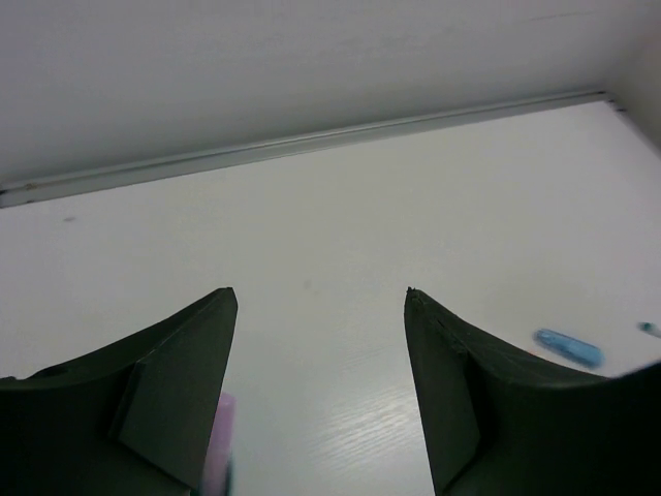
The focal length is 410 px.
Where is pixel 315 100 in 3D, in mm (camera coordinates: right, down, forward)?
(-30, -232, 636)

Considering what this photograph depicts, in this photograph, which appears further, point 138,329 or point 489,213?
point 489,213

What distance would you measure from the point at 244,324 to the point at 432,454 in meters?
0.39

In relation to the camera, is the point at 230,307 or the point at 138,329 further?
the point at 138,329

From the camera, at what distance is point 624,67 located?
872mm

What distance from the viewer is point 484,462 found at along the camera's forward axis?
7.3 centimetres

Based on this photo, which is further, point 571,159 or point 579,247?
point 571,159

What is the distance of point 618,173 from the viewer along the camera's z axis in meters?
0.73

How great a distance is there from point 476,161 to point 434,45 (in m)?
0.20

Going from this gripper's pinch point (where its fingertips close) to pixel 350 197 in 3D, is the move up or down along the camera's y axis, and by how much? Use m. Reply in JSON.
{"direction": "up", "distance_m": 0.093}

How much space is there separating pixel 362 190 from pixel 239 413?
351 mm

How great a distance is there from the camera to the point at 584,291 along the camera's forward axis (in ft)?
1.89

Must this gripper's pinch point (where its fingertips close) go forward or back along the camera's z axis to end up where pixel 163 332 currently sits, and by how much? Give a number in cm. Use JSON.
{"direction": "back", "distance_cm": 4.9}

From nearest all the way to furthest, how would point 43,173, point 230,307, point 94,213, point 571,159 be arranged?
point 230,307 < point 94,213 < point 43,173 < point 571,159

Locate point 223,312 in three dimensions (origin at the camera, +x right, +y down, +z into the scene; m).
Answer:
(-0.038, 0.022, 0.137)

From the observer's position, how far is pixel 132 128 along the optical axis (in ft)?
1.83

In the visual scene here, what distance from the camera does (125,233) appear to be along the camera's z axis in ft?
1.69

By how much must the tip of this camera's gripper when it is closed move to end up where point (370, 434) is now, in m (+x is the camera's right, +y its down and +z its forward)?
(0.045, 0.181, 0.284)

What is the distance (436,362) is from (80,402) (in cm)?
7.9

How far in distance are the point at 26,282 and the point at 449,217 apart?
556 millimetres

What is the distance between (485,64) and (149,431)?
78.4 centimetres

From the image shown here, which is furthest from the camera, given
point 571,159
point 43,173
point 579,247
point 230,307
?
point 571,159

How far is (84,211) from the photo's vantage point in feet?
1.71

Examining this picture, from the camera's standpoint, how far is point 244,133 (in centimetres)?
63.8

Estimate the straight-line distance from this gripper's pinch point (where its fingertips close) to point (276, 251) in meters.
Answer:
0.39

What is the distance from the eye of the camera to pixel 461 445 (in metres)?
0.08

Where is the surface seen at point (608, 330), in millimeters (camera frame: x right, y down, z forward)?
(376, 112, 549)
